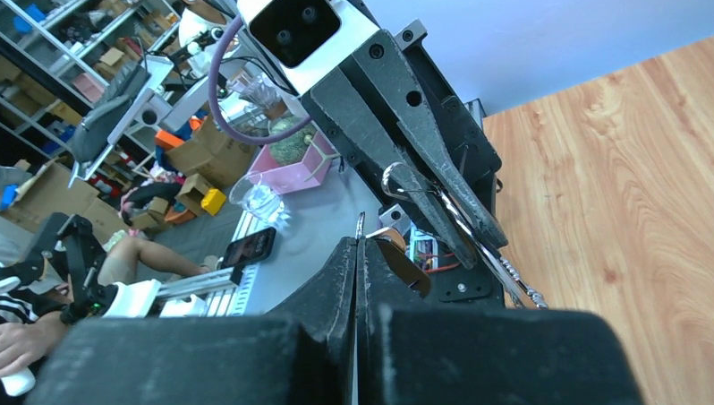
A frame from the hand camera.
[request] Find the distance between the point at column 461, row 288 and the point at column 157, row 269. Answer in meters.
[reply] about 2.014 m
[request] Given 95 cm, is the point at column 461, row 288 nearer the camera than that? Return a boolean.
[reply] true
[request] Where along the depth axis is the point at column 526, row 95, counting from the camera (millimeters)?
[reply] about 708 mm
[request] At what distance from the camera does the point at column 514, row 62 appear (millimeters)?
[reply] about 666 mm
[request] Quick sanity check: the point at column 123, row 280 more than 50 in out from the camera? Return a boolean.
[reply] true
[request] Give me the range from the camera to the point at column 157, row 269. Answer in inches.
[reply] about 81.8 in
